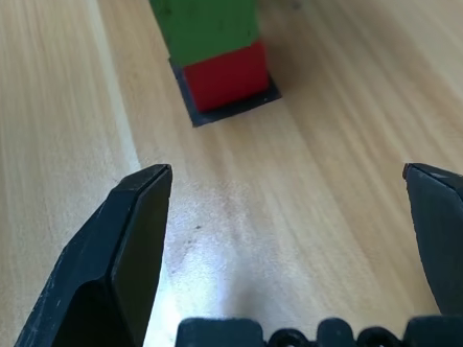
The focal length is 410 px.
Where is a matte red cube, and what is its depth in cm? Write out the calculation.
Location: (222, 79)
Endpoints: (190, 91), (265, 64)
Apparent size = √((265 − 190)² + (91 − 64)²) = 80 px
Real size ≈ 3.7 cm
Depth = focal length × real size / apparent size = 410 × 3.7 / 80 = 19.0 cm
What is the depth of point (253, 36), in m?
0.17
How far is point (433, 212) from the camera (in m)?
0.10
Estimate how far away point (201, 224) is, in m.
0.18
